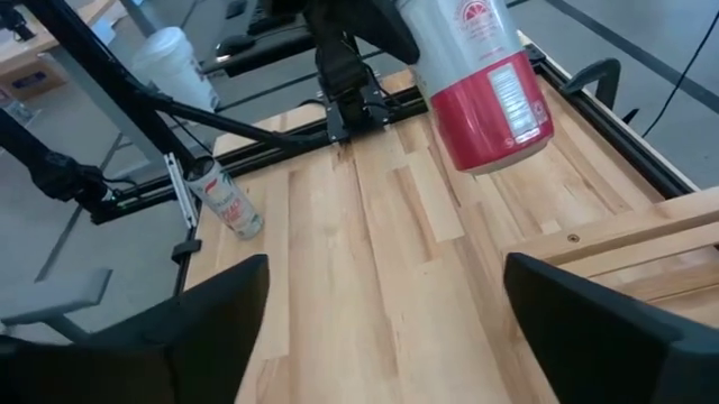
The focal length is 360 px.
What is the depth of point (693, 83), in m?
1.630
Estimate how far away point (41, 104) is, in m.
4.331
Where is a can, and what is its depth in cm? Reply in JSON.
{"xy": [475, 79], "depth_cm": 21.1}
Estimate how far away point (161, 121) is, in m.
0.659
